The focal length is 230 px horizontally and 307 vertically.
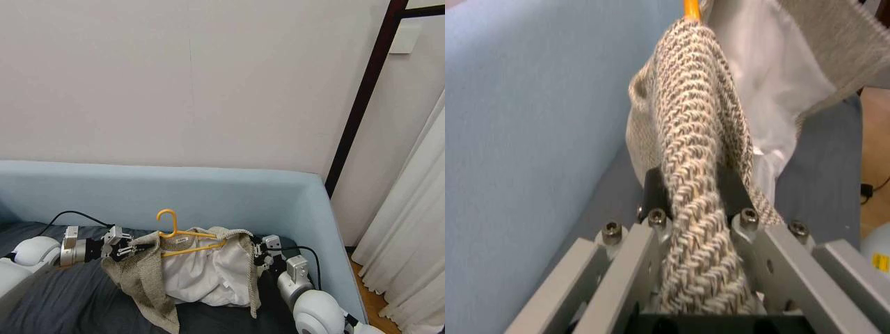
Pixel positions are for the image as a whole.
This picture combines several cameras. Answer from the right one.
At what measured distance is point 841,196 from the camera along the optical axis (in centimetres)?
49.5

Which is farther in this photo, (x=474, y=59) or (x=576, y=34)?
(x=576, y=34)

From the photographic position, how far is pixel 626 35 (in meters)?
0.65

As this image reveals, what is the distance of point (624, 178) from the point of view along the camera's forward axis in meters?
0.64

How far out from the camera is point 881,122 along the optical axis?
3.627ft

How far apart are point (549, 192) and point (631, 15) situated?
43.7 cm

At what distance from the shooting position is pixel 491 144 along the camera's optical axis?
0.40 metres

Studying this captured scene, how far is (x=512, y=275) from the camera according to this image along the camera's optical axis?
470 mm

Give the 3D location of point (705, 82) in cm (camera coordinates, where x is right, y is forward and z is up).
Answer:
(2.3, 13.0, 3.8)

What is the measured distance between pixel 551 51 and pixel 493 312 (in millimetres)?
412

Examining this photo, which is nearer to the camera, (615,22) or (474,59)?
(474,59)

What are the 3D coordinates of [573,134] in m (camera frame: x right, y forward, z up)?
(-0.224, 0.547, 0.063)

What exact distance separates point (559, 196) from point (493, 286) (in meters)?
0.18

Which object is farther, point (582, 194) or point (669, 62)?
point (582, 194)

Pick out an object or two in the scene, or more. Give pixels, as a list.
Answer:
- knit [696, 173]

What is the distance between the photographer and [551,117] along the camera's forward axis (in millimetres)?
490

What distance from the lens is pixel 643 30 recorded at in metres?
0.71

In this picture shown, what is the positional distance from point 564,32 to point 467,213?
321 mm
